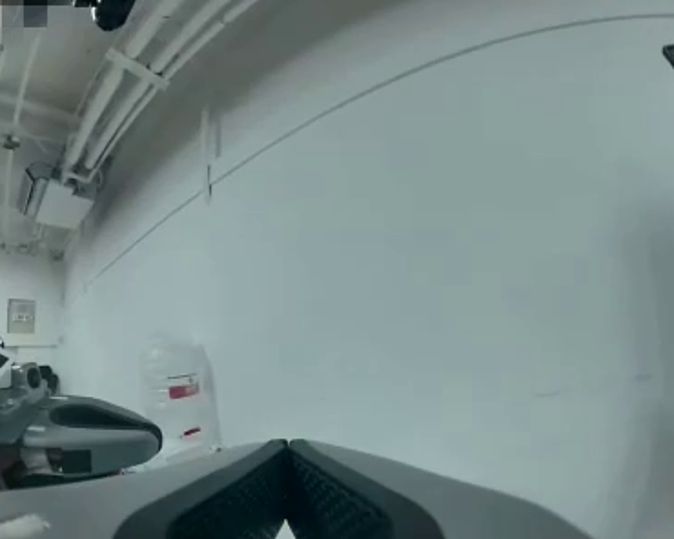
[request] Tell me the distance from the viewpoint to the surface at (112, 175).
[A] 425.8 centimeters
[B] 226.7 centimeters
[reply] B
[request] What is the depth value of the surface at (498, 135)?
[A] 337.4 centimeters
[B] 155.9 centimeters
[C] 72.0 centimeters
[D] 730.5 centimeters
[reply] C
[request] Farther one, the surface at (549, 268) or the surface at (323, 221)?
[A] the surface at (323, 221)
[B] the surface at (549, 268)
[reply] A
[request] Depth estimate for the surface at (221, 135), please.
[A] 199.5 centimeters
[B] 136.4 centimeters
[C] 291.7 centimeters
[reply] B
[request] Not the pixel distance, the real one: how far is the surface at (323, 221) from the surface at (112, 175)?
[A] 594.0 centimeters
[B] 273.8 centimeters
[reply] B
[request] Range to the surface at (281, 290)?
[A] 99.3 centimeters
[B] 152.2 centimeters
[reply] A
[request] What's the depth to the surface at (547, 246)?
[A] 41.7 centimeters
[B] 62.5 centimeters
[reply] B
[request] Please compute the straight-line distance between the surface at (498, 135) and the surface at (547, 246).
[A] 19.5 centimeters
[B] 33.6 centimeters
[C] 58.0 centimeters
[reply] B
